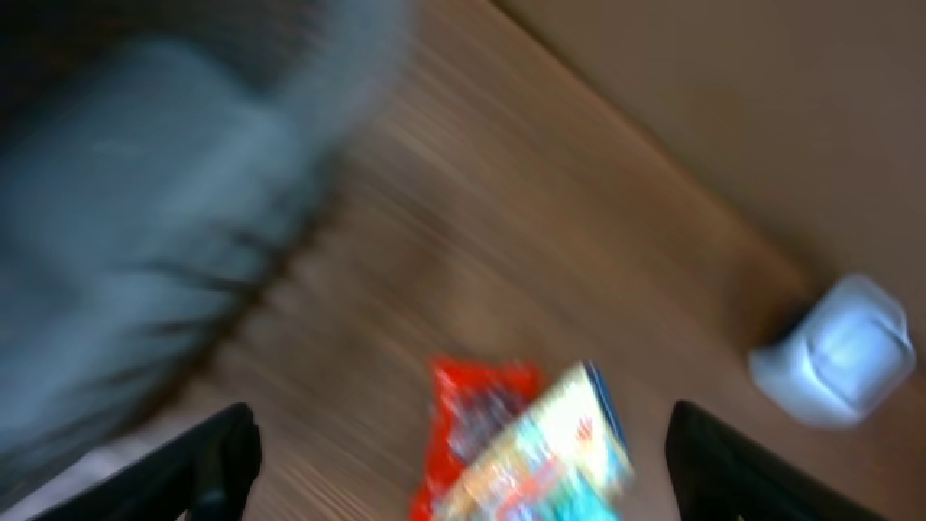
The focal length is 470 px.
The shiny red snack packet is located 388 millimetres from the end effector's fingertips.
